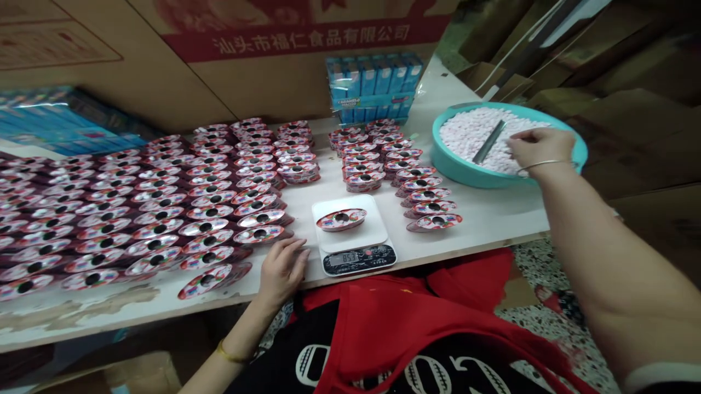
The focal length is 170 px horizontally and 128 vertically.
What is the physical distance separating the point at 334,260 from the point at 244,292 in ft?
0.631

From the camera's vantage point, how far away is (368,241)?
0.337 m

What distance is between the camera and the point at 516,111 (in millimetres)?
433

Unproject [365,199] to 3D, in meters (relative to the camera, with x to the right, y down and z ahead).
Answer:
(0.038, 0.006, 0.382)

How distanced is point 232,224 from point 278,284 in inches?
7.41

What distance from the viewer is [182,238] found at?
0.332 meters

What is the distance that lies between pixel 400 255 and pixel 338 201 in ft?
0.646

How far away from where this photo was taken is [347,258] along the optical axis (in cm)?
33.5

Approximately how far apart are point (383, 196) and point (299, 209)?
212 mm

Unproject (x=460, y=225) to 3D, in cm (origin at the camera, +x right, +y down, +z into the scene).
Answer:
(25.9, 8.6, 39.5)

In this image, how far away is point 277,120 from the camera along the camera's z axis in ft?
1.784

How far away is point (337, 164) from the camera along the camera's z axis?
47.6cm

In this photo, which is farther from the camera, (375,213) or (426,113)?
(426,113)

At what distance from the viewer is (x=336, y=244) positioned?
1.108ft

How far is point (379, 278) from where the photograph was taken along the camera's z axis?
1.120 ft

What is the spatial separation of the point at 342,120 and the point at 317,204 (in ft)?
1.129

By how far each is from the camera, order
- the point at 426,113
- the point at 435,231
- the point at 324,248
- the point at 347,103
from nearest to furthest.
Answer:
the point at 324,248
the point at 435,231
the point at 347,103
the point at 426,113

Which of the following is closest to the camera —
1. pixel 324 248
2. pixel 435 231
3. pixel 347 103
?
pixel 324 248

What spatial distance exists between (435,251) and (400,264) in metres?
0.086

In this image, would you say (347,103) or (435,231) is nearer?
(435,231)

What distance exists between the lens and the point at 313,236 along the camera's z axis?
37.3 centimetres

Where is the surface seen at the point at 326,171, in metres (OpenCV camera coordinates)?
(-0.060, -0.092, 0.468)
